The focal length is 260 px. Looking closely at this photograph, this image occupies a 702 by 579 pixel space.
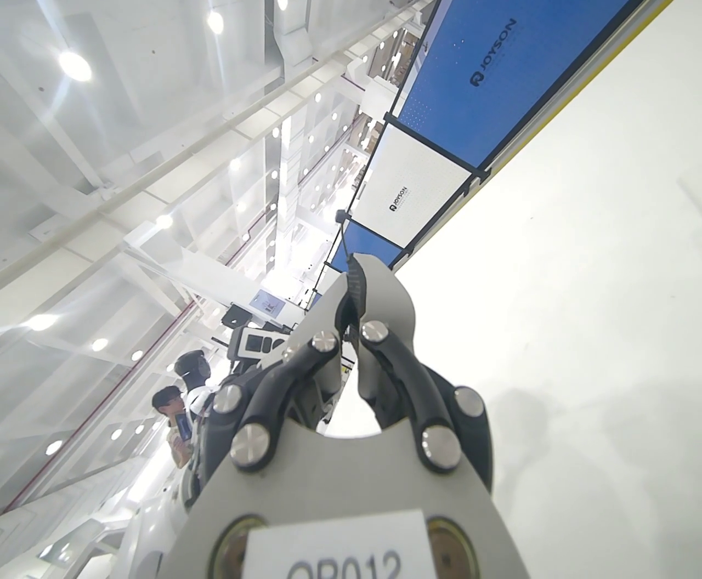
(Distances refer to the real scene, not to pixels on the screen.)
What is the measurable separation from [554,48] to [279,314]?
225.86 inches

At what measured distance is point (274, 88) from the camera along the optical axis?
813.5 centimetres

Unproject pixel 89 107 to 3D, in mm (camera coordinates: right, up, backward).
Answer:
(-5351, 3398, -4832)

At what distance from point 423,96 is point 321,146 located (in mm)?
8462

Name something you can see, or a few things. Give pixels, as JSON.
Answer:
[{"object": "tie", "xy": [341, 216]}]

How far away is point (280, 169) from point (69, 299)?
663.3 cm

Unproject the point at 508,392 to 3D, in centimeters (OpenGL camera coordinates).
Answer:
(13.1, -9.9, -21.2)

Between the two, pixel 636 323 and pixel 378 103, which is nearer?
pixel 636 323

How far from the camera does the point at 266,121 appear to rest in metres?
7.354

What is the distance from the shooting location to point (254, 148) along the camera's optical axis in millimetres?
7743

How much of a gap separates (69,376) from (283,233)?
689.3 centimetres

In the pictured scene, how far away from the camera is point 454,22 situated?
169.9cm

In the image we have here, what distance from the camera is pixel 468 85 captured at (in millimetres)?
1931

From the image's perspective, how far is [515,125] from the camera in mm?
2050

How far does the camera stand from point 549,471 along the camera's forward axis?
0.504 feet

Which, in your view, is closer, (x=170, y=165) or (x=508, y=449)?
(x=508, y=449)

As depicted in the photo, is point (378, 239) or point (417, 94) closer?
point (417, 94)

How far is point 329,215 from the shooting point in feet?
31.508
